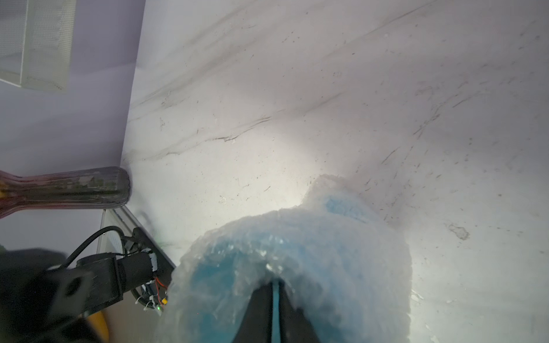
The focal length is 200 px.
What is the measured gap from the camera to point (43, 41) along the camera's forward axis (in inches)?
12.60

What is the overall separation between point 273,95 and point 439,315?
11.36 inches

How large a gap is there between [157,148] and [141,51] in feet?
0.81

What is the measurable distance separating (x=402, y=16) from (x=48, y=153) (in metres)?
0.72

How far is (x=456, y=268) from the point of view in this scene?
176 mm

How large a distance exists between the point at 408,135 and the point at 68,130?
69.3 cm

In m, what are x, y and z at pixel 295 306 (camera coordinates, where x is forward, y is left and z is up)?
(0.071, -0.007, -0.045)

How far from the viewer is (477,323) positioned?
6.68 inches

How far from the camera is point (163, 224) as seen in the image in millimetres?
426

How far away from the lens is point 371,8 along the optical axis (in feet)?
0.70

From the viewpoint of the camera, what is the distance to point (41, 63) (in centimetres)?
32.5

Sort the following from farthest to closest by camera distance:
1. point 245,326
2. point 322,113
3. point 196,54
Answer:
point 196,54, point 322,113, point 245,326

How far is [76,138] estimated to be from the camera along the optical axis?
1.596 ft

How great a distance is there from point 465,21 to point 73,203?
0.70 meters

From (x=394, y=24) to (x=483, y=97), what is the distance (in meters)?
0.10

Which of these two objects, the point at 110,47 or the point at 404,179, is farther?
the point at 110,47

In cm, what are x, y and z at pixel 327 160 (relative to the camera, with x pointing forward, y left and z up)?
(23.7, -6.4, 1.2)

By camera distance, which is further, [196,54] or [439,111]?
[196,54]

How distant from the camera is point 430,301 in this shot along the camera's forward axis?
186 mm

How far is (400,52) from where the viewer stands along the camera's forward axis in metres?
0.20

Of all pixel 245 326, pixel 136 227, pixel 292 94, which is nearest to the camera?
pixel 245 326

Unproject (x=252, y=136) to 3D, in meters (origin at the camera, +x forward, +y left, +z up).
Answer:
(0.298, 0.034, 0.050)

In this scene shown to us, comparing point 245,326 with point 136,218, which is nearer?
point 245,326
